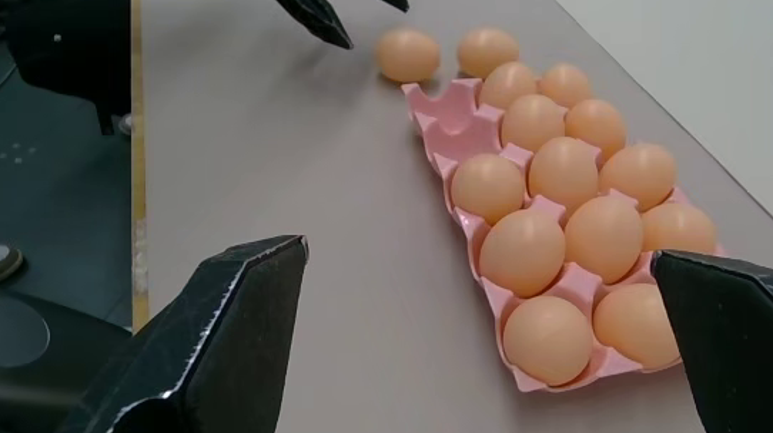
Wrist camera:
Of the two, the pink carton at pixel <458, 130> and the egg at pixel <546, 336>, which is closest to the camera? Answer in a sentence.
Between the pink carton at pixel <458, 130> and the egg at pixel <546, 336>, the one more in the foreground is the egg.
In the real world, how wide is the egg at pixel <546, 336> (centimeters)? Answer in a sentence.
From the image, the width of the egg at pixel <546, 336> is estimated at 3.9 cm.
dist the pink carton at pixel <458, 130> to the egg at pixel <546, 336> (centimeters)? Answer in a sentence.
The distance separating the pink carton at pixel <458, 130> and the egg at pixel <546, 336> is roughly 17.5 cm.
